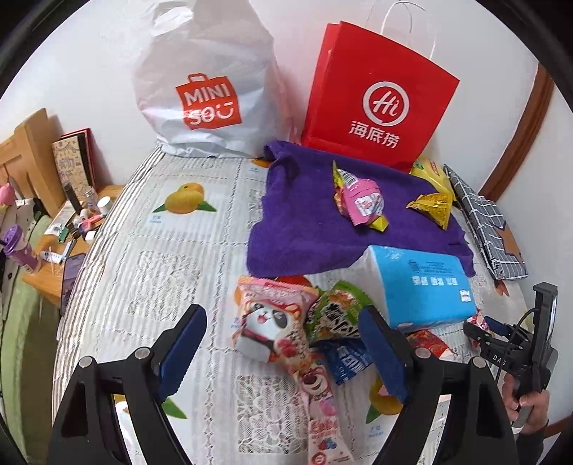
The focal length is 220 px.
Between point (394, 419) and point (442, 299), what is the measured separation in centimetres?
13.4

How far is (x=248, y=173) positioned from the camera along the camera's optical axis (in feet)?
1.101

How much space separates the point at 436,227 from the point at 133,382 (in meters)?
0.443

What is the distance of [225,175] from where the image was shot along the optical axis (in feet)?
1.068

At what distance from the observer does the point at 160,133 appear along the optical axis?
300 millimetres

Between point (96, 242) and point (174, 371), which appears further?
point (96, 242)

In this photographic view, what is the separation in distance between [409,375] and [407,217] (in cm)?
34.3

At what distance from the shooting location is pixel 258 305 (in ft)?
0.518

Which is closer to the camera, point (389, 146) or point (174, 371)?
point (174, 371)

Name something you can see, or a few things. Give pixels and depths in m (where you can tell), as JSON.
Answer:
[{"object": "purple towel", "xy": [308, 222]}, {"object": "green packet", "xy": [336, 315], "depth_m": 0.160}, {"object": "pink panda packet", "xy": [272, 319], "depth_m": 0.148}, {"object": "white plastic bag", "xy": [207, 81], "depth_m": 0.236}, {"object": "pink snack packet", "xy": [362, 200], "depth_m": 0.255}, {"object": "wooden desk", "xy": [52, 283]}]

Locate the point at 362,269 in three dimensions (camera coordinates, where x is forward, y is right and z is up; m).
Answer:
(0.219, 0.080, -0.037)

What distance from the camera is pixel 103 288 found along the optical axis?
174 mm

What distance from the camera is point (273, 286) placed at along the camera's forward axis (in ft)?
0.680

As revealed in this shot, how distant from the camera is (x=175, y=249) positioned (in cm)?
22.8

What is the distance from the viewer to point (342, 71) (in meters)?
0.266

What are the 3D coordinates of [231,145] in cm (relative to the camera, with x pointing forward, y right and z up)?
(33.6, -8.8, 14.4)

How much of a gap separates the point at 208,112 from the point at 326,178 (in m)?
0.217

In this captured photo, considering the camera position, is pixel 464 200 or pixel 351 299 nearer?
pixel 351 299
